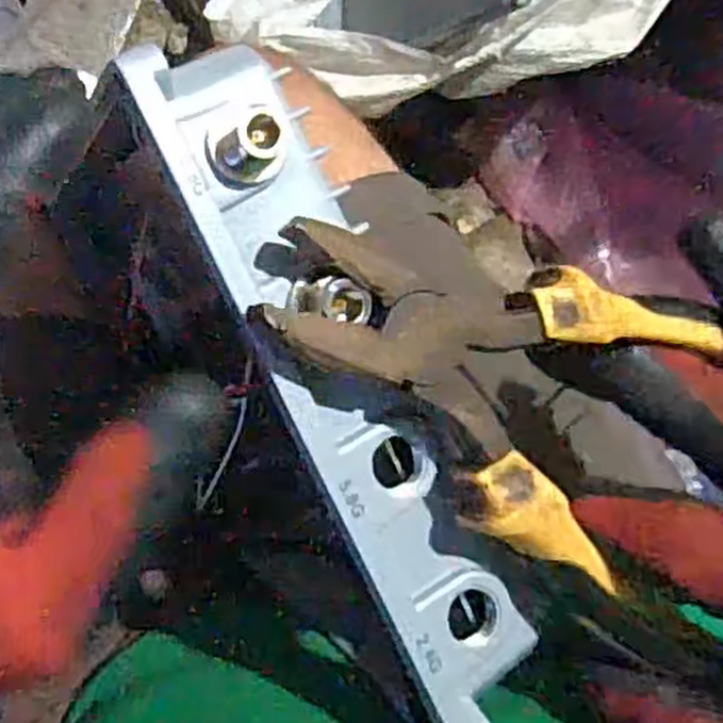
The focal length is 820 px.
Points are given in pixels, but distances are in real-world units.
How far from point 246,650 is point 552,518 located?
86 millimetres

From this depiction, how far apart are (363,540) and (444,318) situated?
0.204ft

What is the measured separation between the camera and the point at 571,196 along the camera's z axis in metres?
0.837

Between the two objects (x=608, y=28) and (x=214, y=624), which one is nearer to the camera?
(x=214, y=624)

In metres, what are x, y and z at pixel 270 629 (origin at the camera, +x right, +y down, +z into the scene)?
(-0.026, 0.068, 0.226)

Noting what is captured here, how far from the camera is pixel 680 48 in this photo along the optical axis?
744 mm

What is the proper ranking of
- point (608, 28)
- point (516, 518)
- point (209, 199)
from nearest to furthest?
point (209, 199), point (516, 518), point (608, 28)

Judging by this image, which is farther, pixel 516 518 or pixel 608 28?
pixel 608 28

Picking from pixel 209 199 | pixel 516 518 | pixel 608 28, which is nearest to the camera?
pixel 209 199

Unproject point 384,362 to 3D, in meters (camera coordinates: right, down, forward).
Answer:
(0.004, -0.001, 0.212)

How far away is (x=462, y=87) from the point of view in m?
0.675

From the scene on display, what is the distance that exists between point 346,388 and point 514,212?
675 millimetres

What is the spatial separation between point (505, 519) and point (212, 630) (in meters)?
0.080

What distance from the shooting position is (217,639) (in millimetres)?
221

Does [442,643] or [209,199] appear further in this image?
[442,643]

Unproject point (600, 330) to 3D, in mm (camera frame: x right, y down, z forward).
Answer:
(62, -11, 239)

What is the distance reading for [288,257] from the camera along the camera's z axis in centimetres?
22.2

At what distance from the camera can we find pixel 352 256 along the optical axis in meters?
0.207

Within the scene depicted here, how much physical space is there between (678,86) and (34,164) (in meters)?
0.710

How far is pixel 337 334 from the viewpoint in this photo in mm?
206

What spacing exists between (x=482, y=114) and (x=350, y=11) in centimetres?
18.4

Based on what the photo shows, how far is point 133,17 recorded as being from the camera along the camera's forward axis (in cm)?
48.9

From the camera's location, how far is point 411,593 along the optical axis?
0.780 ft
